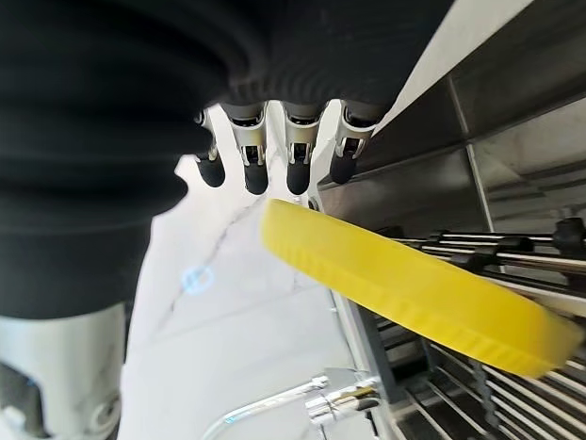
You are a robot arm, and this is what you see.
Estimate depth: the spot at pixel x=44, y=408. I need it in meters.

0.057

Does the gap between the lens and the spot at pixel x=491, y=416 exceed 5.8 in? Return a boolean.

True

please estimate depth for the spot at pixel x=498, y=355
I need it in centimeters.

14.0

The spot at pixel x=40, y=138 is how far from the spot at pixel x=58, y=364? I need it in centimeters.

4.5

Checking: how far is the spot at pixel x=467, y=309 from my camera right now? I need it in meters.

0.142

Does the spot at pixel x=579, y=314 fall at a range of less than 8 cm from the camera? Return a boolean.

False

